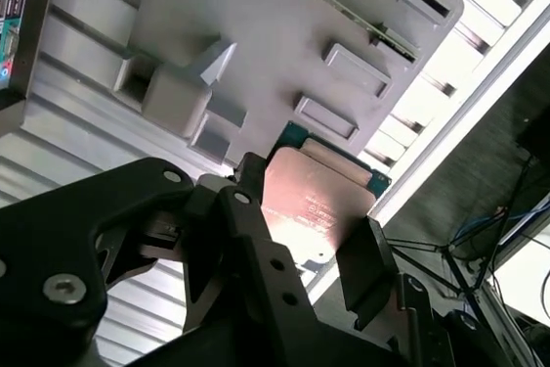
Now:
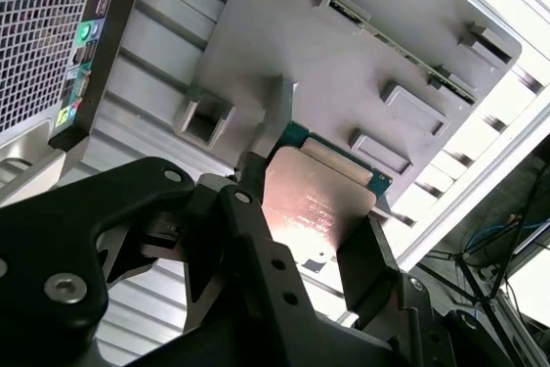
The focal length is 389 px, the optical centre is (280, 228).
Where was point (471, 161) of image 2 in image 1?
[422, 128]
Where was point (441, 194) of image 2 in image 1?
[393, 163]
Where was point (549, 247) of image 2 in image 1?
[535, 238]
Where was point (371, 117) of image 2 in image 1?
[315, 81]
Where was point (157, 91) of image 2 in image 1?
[95, 53]
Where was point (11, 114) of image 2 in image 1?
out of view
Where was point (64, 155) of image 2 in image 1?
out of view
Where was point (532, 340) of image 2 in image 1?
[518, 333]
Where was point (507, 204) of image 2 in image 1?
[494, 196]
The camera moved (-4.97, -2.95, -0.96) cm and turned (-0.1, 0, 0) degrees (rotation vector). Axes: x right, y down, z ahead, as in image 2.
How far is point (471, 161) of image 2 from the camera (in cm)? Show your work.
Match in image 1: (422, 128)
Lens distortion: small
Without the rotation = (422, 128) rotated by (0.1, 0, 0) degrees = (422, 127)
Shift in x = 422 - 471 = -49 px
Pixels from centre = 422 - 280 = 142 px
Depth = (focal length * move right - pixels from centre * move ahead) / shift = (389 * (-4.97) - 142 * (-0.96)) / (-49) = (-1933.33 - (-136.32)) / (-49) = -1797.01 / (-49) = 36.7 cm
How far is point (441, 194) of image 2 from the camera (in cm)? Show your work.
Match in image 1: (393, 163)
Lens distortion: small
Without the rotation = (393, 163) rotated by (0.1, 0, 0) degrees = (393, 162)
Shift in x = 393 - 441 = -48 px
Pixels from centre = 393 - 280 = 113 px
Depth = (focal length * move right - pixels from centre * move ahead) / shift = (389 * (-4.97) - 113 * (-0.96)) / (-48) = (-1933.33 - (-108.48)) / (-48) = -1824.85 / (-48) = 38.0 cm
